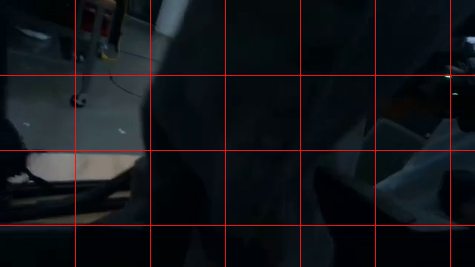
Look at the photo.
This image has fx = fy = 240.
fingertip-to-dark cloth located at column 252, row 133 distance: 29 mm.
